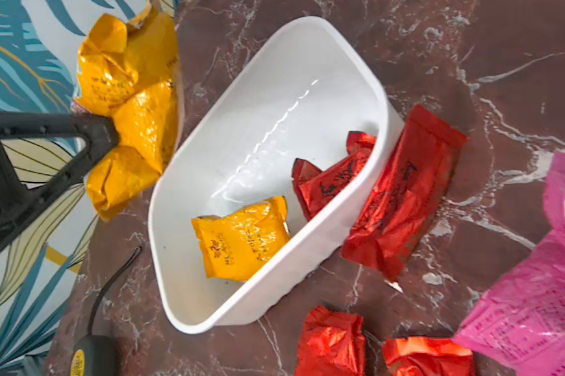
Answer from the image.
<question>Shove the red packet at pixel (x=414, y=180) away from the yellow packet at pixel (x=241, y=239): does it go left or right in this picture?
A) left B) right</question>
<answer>B</answer>
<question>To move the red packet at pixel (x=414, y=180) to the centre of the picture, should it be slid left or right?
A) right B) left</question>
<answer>B</answer>
